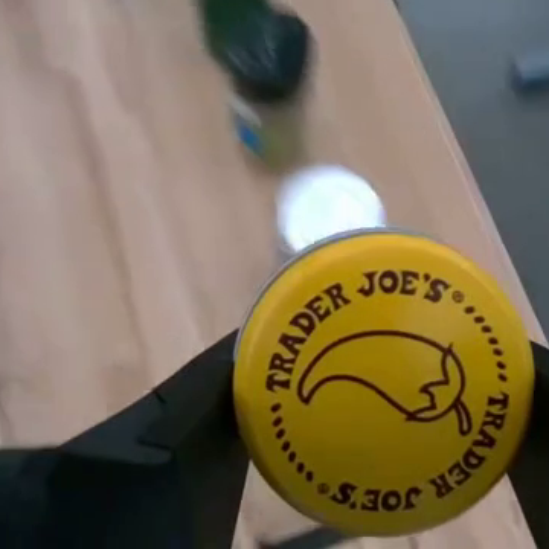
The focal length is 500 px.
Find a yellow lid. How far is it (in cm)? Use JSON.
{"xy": [385, 363], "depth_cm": 7.6}
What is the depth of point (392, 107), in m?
0.374
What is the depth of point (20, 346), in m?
0.438
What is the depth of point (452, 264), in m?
0.077
